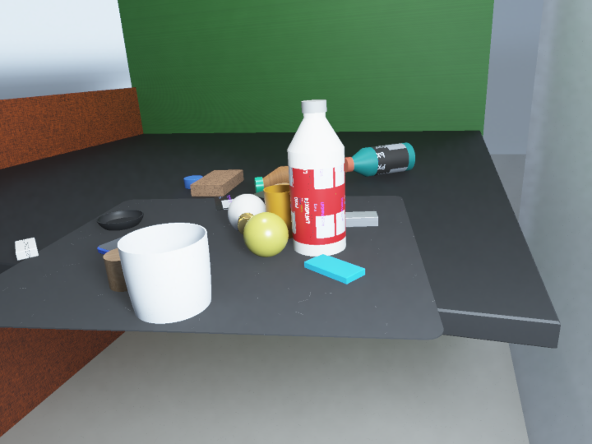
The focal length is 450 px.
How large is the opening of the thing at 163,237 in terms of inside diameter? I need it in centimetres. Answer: 8.3 cm
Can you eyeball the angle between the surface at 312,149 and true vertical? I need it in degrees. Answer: 30°
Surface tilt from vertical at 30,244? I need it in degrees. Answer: 89°
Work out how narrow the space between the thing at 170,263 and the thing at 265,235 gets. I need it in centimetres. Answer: 7.6 cm
